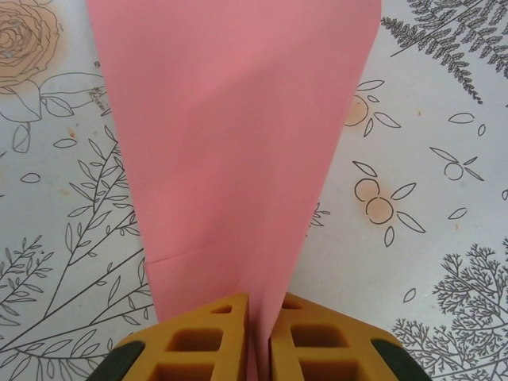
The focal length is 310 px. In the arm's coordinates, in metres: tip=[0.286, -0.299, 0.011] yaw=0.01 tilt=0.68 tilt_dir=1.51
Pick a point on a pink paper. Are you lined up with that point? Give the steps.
Pink paper: pixel (230, 91)
Going straight down, the gripper lands at: (256, 305)
Error right in the picture ≈ -0.008 m
Error up in the picture ≈ 0.070 m
Picture right, in the arm's axes = (cos(yaw), sin(yaw)) = (cos(0.01), sin(0.01)) = (1.000, 0.010)
Picture up, in the arm's axes = (-sin(yaw), cos(yaw)) = (-0.010, 1.000)
Move = error right · picture right + error up · picture up = -0.008 · (1.000, 0.010) + 0.070 · (-0.010, 1.000) = (-0.009, 0.070) m
New position = tip + move = (0.286, -0.299) + (-0.009, 0.070) = (0.277, -0.229) m
Distance to move = √((-0.009)² + 0.070²) = 0.071 m
Lined up (within 0.02 m)? 0.071 ≥ 0.02, so no
